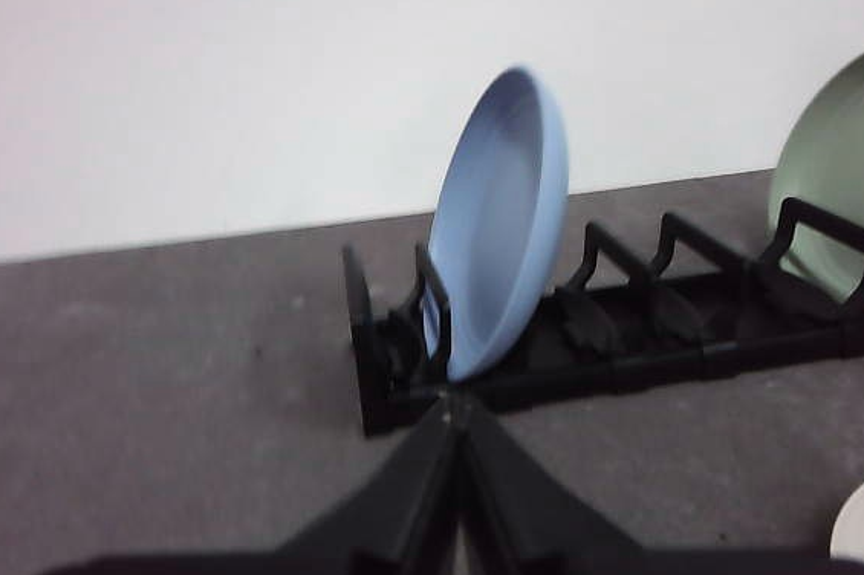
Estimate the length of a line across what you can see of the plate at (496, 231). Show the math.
Real size ≈ 17.4 cm
Edges: (456, 379), (537, 80)
Size in the image = √((537 − 456)² + (379 − 80)²) = 310 px
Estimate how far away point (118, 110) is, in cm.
66.4
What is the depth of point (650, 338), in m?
0.458
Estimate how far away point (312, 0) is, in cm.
66.2
